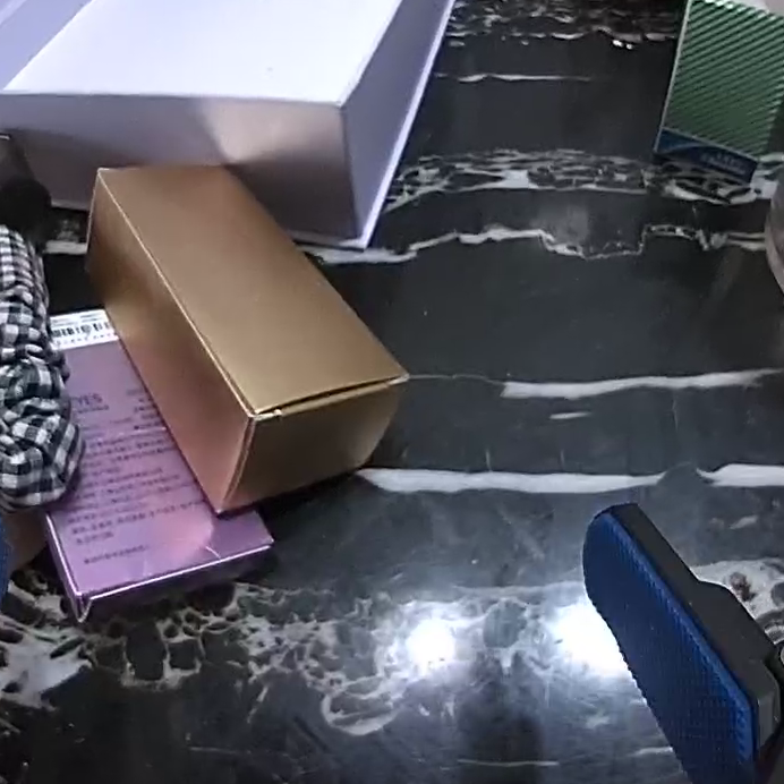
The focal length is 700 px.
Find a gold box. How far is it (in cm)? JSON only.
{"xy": [270, 385], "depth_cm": 15.0}
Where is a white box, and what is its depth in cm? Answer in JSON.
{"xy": [245, 7], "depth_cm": 34.9}
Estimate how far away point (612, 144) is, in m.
0.249
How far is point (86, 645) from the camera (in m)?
0.167
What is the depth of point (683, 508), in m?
0.162
